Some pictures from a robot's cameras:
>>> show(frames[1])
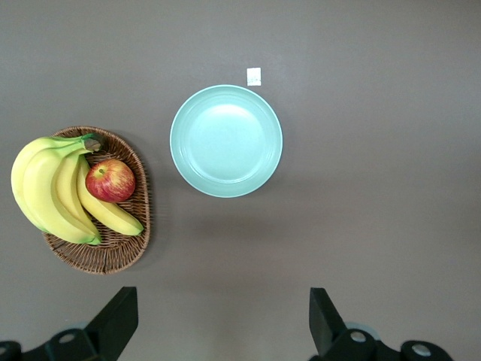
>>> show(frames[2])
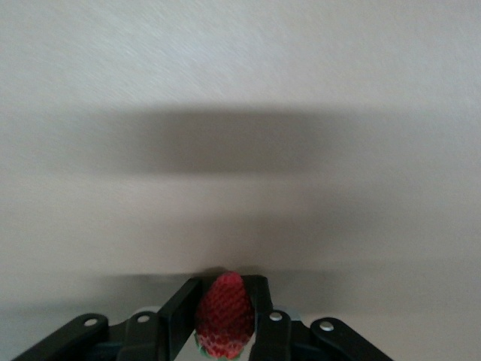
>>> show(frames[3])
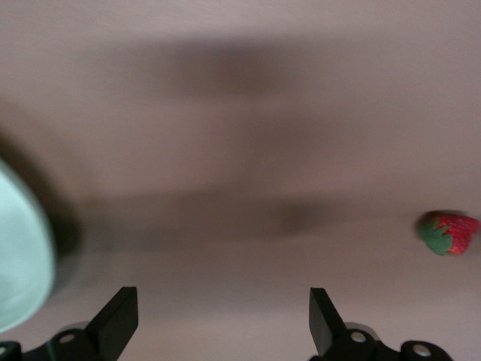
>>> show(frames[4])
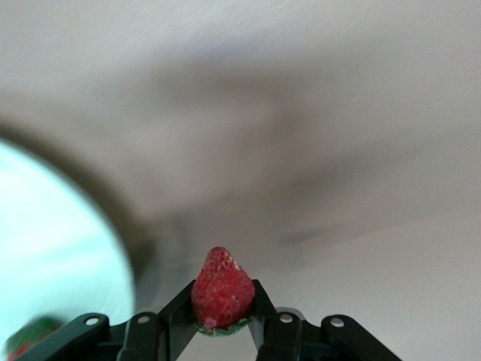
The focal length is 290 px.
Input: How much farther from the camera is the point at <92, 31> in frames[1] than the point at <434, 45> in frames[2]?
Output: 369 millimetres
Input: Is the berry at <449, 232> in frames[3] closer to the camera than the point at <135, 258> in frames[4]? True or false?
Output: false
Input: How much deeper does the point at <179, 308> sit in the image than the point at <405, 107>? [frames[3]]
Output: roughly 76 millimetres
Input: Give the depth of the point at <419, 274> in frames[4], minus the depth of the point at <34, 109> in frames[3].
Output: 28 millimetres
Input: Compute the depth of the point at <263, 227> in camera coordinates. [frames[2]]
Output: roughly 148 millimetres
